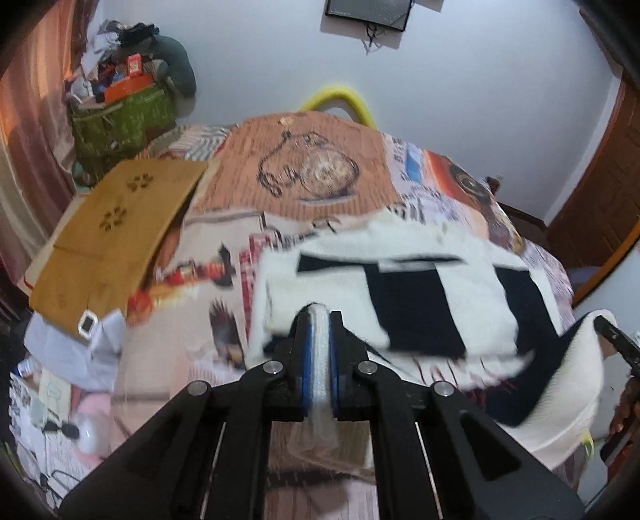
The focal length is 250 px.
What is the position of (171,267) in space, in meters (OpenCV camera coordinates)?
(-0.233, 0.014, 0.332)

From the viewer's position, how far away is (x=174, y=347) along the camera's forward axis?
22.5cm

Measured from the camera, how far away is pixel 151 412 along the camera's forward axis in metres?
0.176

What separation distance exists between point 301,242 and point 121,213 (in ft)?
1.434

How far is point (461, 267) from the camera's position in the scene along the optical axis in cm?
31.2

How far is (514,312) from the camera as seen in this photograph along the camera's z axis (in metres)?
0.263

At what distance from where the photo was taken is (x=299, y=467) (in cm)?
16.3

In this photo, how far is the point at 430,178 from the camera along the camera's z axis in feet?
1.948

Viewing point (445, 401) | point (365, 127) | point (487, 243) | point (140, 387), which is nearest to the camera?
point (445, 401)

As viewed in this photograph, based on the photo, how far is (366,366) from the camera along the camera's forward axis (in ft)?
0.237

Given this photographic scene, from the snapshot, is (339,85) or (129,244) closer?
(129,244)

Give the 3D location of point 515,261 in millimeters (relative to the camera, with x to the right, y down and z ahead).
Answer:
(334, 5, 326)

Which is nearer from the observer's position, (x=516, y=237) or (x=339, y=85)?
(x=516, y=237)

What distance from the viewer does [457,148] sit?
51.85 inches

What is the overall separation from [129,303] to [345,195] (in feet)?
1.430

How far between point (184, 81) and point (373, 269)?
4.772 ft

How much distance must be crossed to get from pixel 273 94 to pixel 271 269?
128.6 centimetres
